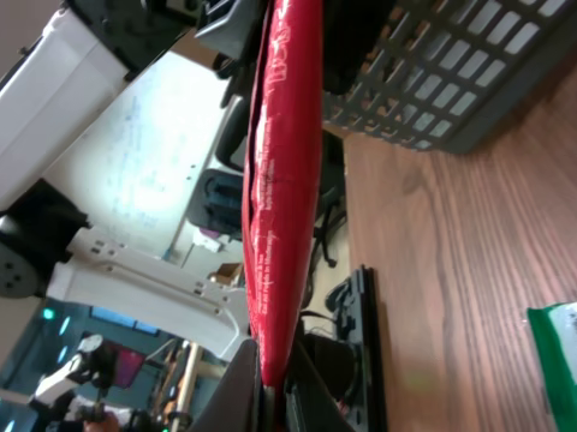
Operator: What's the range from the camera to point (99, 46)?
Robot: Approx. 0.241 m
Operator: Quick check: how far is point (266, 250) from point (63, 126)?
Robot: Approx. 0.262 m
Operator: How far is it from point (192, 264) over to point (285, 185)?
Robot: Approx. 3.956 m
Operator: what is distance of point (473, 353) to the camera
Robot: Approx. 0.346 m
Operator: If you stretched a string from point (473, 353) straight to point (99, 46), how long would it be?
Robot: Approx. 0.378 m
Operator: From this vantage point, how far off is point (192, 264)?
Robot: Approx. 3.881 m
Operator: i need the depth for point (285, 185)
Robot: Approx. 0.076 m
